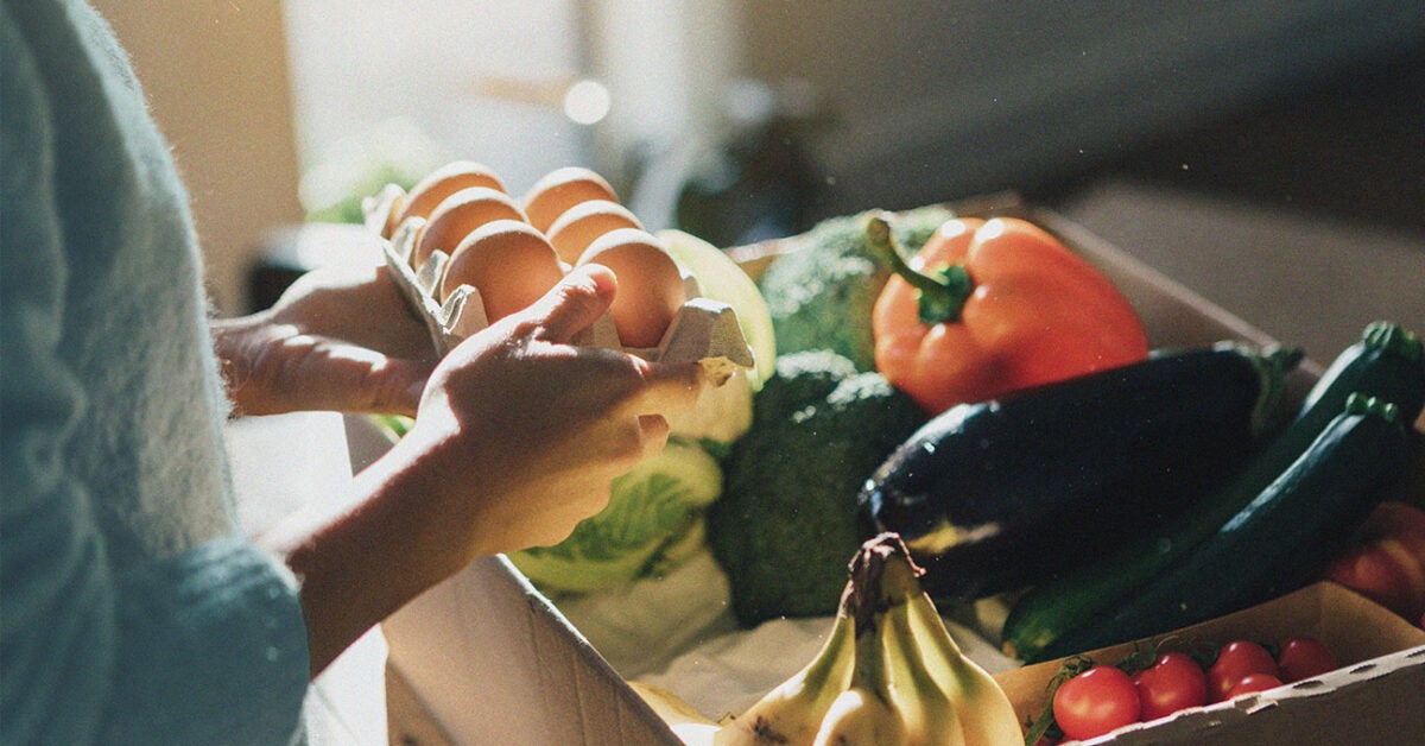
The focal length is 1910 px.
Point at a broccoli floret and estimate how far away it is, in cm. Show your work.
Pixel: (804, 484)
Opposite edges: (749, 624), (849, 361)
Span in the image = √((849 - 749)² + (624 - 361)²) = 281 px
Physical span ≈ 12.6 cm
Distance = focal length · physical span / span in the image = 1910 · 12.6 / 281 = 85.6 cm
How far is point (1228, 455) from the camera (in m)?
0.851
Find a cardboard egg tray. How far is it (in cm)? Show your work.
Pixel: (469, 315)
Opposite edges: (386, 261), (751, 355)
Span in the image = √((751 - 386)² + (355 - 261)²) = 377 px
Physical span ≈ 13.8 cm
Distance = focal length · physical span / span in the image = 1910 · 13.8 / 377 = 69.9 cm
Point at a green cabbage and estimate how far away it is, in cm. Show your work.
Pixel: (632, 525)
Opposite edges: (540, 588), (720, 466)
Span in the image = √((720 - 540)² + (588 - 466)²) = 217 px
Physical span ≈ 9.6 cm
Distance = focal length · physical span / span in the image = 1910 · 9.6 / 217 = 84.5 cm
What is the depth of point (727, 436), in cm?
87.4
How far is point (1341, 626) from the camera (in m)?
0.769
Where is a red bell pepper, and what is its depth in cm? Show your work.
Pixel: (995, 313)
Opposite edges: (875, 307), (1140, 321)
Span in the image = √((1140 - 875)² + (321 - 307)²) = 265 px
Physical span ≈ 12.3 cm
Distance = focal length · physical span / span in the image = 1910 · 12.3 / 265 = 88.7 cm
